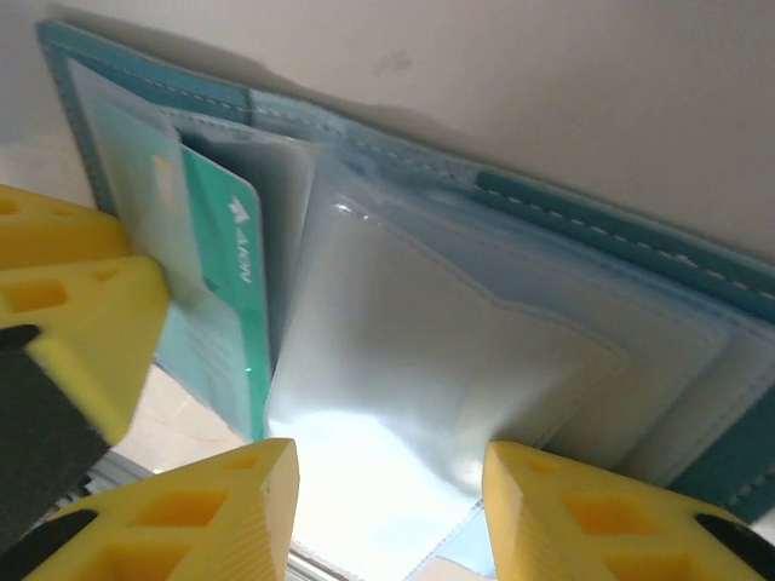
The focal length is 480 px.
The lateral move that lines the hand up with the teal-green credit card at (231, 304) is 0.036 m to the left.
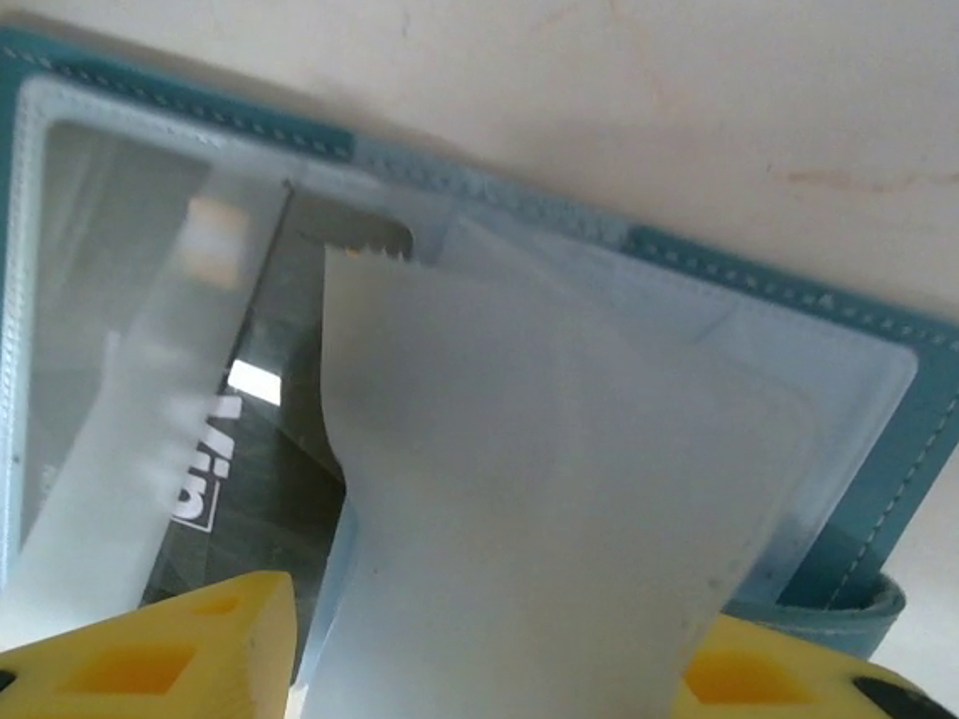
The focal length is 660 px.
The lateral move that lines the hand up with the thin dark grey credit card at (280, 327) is 0.023 m to the left.
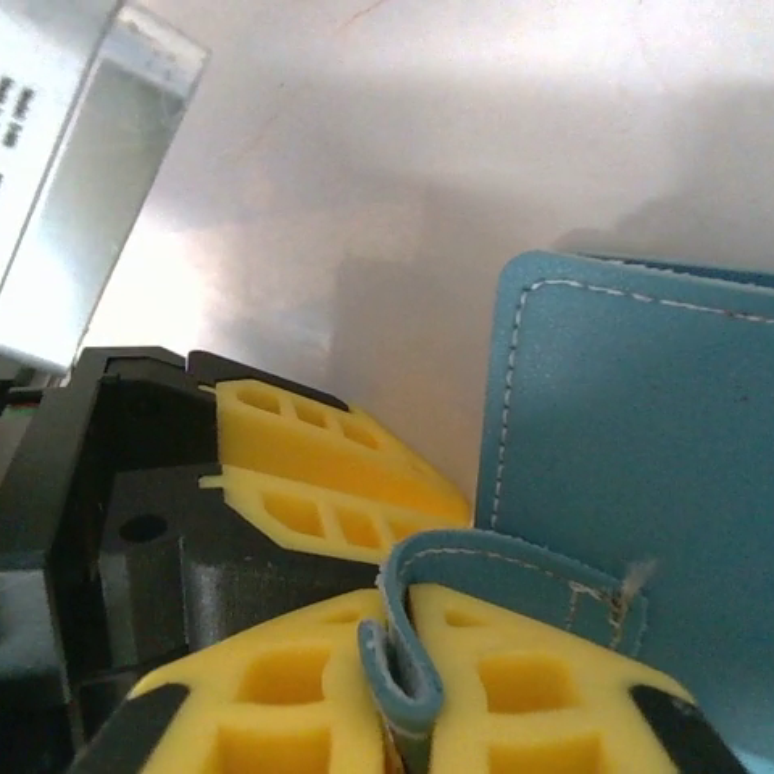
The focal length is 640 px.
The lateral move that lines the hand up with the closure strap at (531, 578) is 0.020 m to the right.
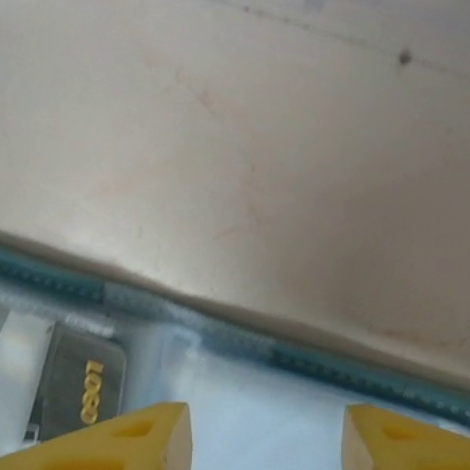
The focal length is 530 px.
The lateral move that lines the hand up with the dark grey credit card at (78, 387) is 0.045 m to the left.
